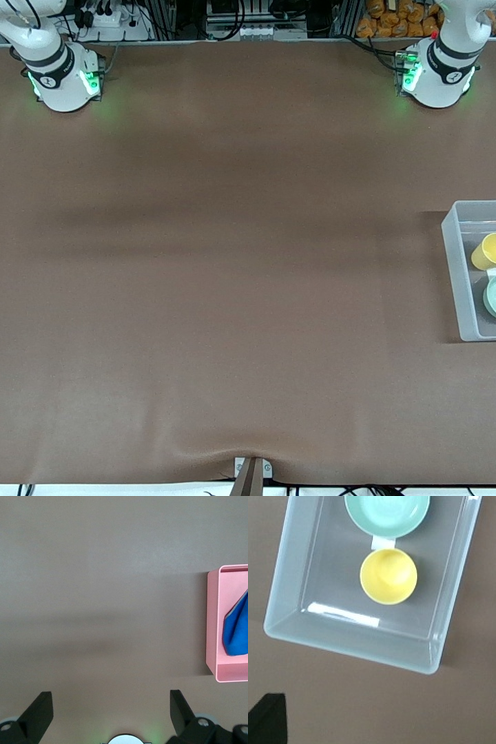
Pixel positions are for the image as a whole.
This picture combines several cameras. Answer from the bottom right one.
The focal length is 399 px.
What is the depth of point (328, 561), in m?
0.625
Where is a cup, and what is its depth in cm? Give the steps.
Pixel: (387, 576)
Edge pixels: (360, 576), (417, 576)
Size in the image = 417 - 360 = 57 px
Real size: about 7.9 cm
Distance = focal length * real size / size in the image = 399 * 7.9 / 57 = 55.3 cm
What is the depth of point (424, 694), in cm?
65.0
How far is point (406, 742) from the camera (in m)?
0.662
